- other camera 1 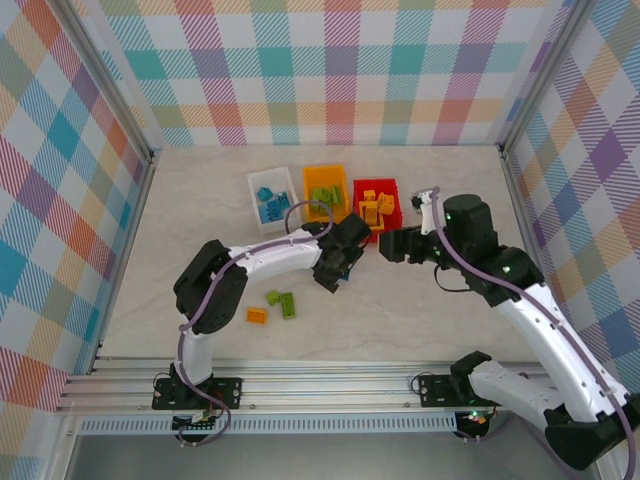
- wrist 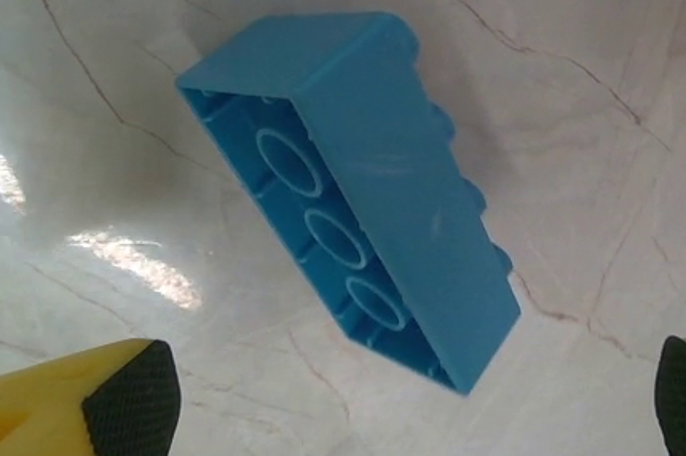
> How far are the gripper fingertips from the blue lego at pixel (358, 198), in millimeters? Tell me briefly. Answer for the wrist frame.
30 millimetres, roughly.
